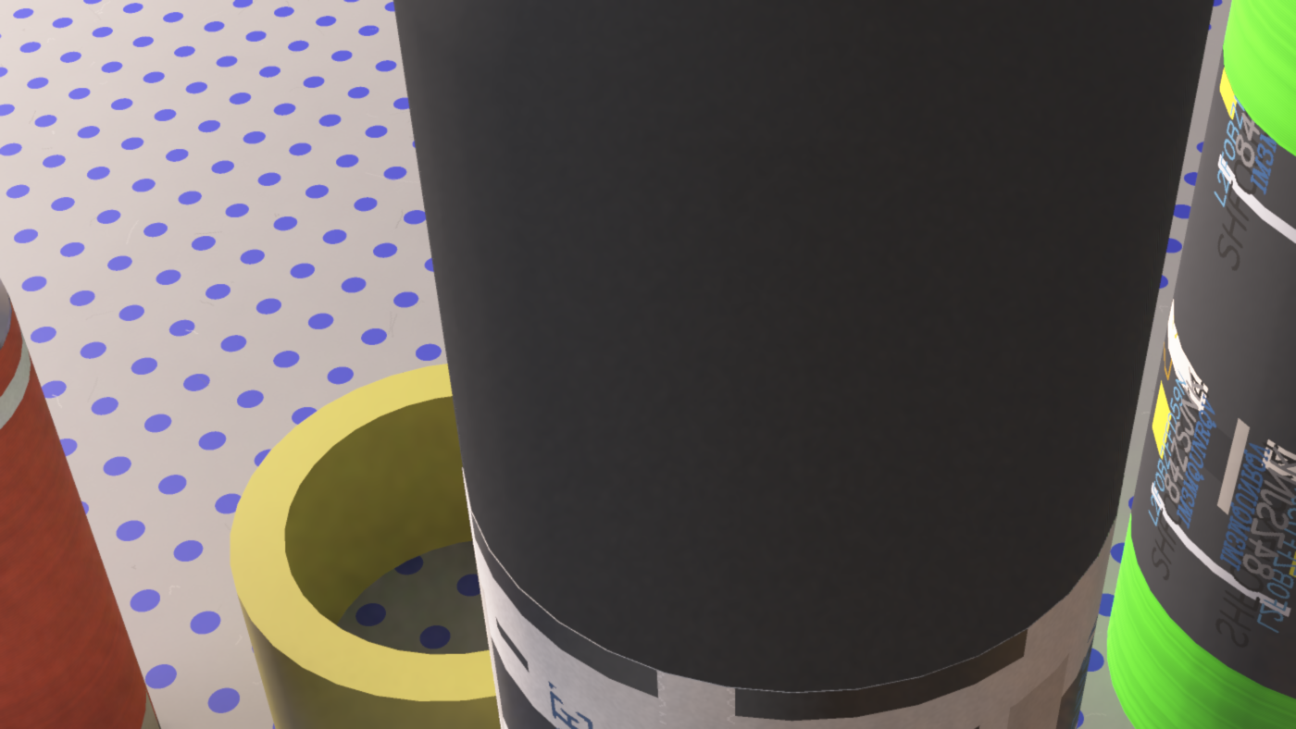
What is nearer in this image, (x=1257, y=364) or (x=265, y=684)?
(x=1257, y=364)

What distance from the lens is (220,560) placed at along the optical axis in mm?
443

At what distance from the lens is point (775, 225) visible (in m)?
0.17

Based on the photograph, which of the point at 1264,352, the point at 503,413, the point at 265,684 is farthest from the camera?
the point at 265,684

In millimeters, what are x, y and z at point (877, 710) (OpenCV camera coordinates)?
(27, 41, 215)

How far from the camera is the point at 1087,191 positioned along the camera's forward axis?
17.4 centimetres

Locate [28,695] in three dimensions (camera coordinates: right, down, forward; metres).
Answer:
(-0.115, 0.062, 0.338)

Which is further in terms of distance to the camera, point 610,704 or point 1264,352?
point 1264,352

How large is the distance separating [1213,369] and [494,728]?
5.97 inches

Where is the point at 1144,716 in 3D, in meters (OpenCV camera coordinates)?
(0.106, 0.075, 0.389)

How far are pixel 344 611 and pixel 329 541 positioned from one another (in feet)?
0.08

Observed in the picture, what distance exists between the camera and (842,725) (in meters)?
0.22

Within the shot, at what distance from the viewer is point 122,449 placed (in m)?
0.47

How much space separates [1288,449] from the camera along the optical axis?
31.6 cm

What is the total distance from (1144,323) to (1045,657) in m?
0.05

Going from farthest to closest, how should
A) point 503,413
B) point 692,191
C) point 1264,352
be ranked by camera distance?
point 1264,352 → point 503,413 → point 692,191

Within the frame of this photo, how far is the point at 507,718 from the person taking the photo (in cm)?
25.8

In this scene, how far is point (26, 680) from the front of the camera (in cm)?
33.6

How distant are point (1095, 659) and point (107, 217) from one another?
0.32 m

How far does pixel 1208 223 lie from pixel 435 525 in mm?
201

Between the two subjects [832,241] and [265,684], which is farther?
[265,684]

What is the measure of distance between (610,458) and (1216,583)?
0.19m

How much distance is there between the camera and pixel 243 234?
1.777ft
